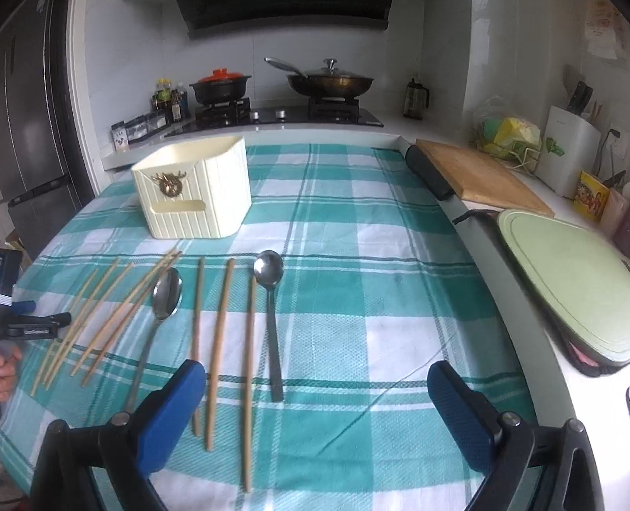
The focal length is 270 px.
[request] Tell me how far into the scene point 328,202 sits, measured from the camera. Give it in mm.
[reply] 469 millimetres
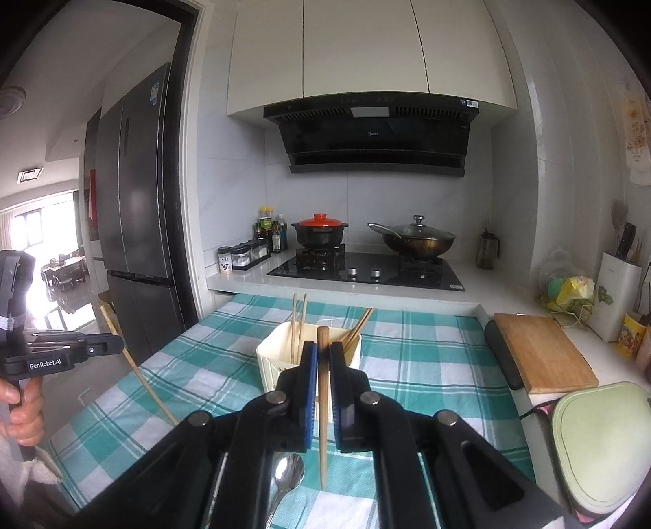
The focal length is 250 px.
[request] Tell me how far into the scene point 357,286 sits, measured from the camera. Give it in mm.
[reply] 862 millimetres
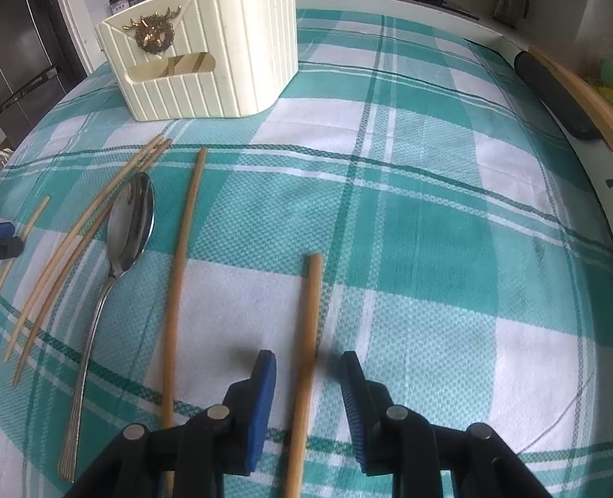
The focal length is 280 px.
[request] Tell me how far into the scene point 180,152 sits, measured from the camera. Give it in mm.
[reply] 204 millimetres
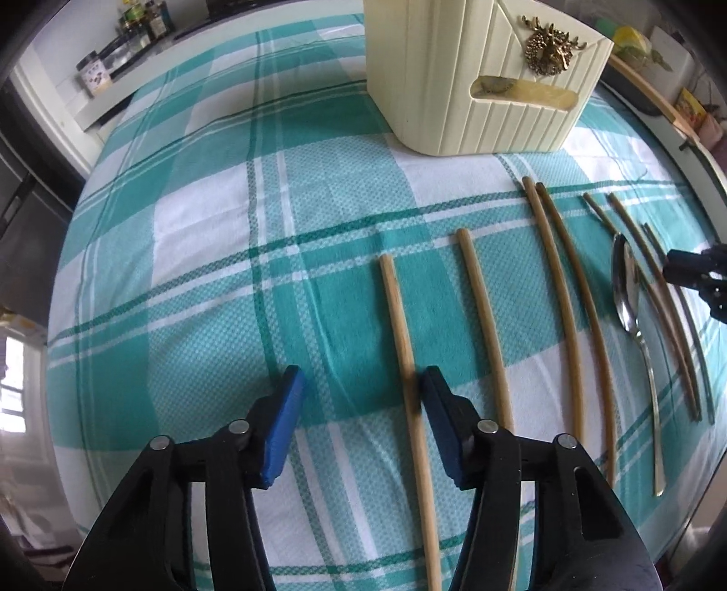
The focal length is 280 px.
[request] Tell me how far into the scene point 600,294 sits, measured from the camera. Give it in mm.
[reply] 132 millimetres
